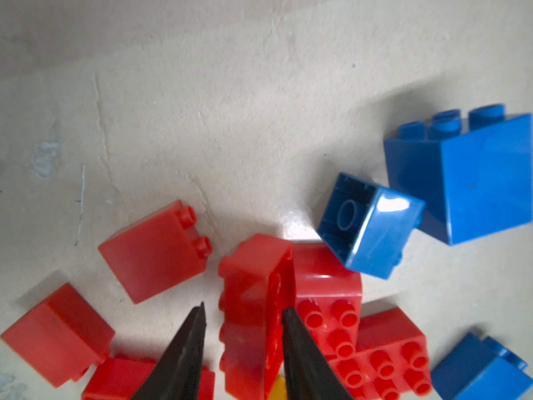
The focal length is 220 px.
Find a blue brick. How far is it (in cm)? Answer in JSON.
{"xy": [479, 372], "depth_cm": 12.2}
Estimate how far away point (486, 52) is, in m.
0.100
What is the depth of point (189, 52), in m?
0.098
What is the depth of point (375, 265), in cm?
8.8
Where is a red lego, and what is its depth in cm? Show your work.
Location: (157, 253)
Edge pixels: (141, 220), (175, 285)
Size in the image = √((175 − 141)² + (285 − 220)²) = 73 px
Physical size ≈ 3.3 cm
Distance from the camera = focal length × physical size / size in the image = 220 × 3.3 / 73 = 9.9 cm
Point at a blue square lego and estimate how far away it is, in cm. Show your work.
Location: (370, 221)
Edge pixels: (353, 270), (382, 186)
Size in the image = √((382 − 353)² + (270 − 186)²) = 89 px
Physical size ≈ 3.2 cm
Distance from the camera = focal length × physical size / size in the image = 220 × 3.2 / 89 = 7.9 cm
